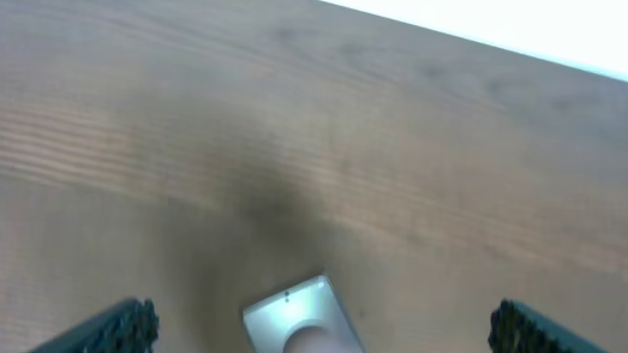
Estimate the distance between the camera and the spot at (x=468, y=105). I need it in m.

0.494

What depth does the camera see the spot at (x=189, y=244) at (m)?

0.321

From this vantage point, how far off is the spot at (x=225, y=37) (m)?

0.461

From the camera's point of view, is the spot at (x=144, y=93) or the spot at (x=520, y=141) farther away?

spot at (x=520, y=141)

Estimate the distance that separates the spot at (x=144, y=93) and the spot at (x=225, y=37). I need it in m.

0.122

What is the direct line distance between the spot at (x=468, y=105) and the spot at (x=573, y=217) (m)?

0.180

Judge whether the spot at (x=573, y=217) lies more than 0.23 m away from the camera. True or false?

true

